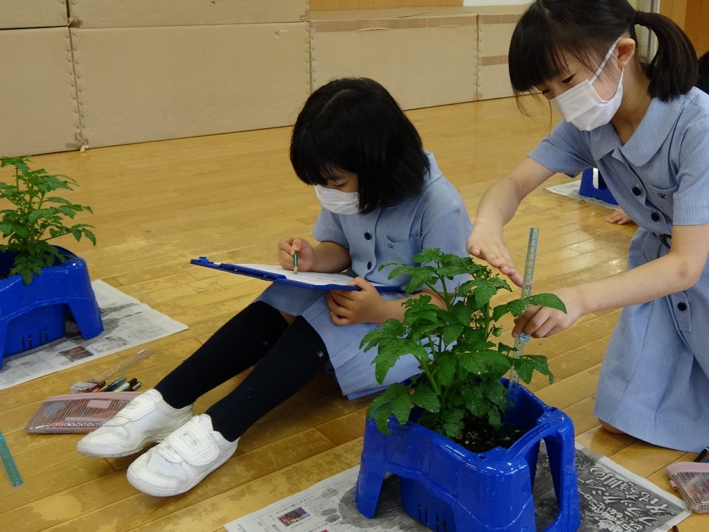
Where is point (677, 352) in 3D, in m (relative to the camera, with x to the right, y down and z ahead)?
(0.56, 0.15, 1.34)

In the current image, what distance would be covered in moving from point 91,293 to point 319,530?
861 millimetres

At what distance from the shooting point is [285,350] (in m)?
1.32

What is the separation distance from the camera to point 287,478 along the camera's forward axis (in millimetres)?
1247

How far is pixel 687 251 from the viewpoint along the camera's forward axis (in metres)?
1.13

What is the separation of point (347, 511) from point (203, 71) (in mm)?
3050

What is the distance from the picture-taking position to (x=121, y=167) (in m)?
3.25

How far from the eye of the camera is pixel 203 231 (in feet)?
8.12

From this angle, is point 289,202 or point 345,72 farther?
point 345,72

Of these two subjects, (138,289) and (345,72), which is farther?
(345,72)

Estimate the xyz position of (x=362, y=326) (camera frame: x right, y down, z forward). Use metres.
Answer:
(0.01, 0.11, 1.36)

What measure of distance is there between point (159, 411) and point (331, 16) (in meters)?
3.46

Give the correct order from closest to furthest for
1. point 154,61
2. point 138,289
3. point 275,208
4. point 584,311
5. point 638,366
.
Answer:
point 584,311 < point 638,366 < point 138,289 < point 275,208 < point 154,61

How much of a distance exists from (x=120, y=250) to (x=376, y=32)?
8.26ft

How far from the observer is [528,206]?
271 centimetres

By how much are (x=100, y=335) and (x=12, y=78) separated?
204cm

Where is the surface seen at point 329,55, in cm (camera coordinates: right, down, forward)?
(-14, -113, 420)

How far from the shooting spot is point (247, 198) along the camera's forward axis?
2824mm

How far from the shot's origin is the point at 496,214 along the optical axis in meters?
1.28

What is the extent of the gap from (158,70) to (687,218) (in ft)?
9.93

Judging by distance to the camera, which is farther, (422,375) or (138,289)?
(138,289)

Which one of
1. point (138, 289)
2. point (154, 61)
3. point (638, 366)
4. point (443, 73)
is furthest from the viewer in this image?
point (443, 73)

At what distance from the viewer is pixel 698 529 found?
1.10 meters
